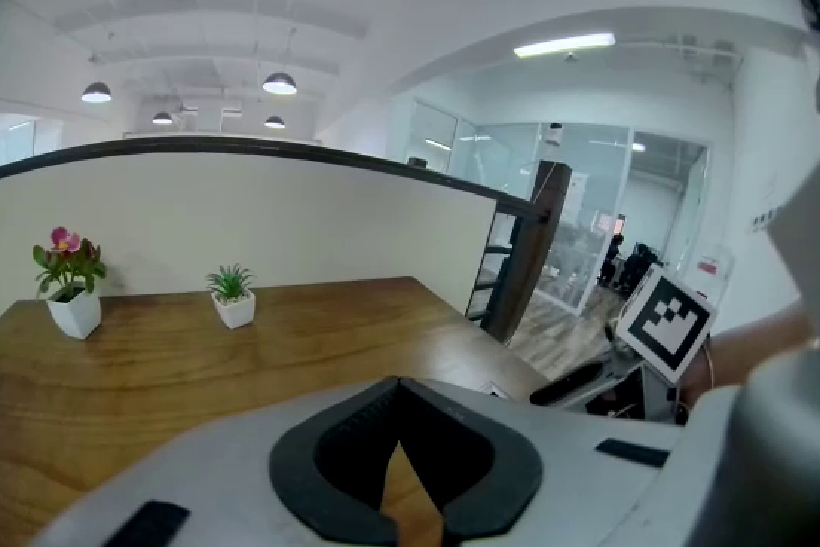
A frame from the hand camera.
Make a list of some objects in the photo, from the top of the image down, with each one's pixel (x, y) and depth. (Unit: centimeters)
dome pendant lamp: [277, 83]; 231.7 cm
small green succulent plant: [230, 284]; 28.1 cm

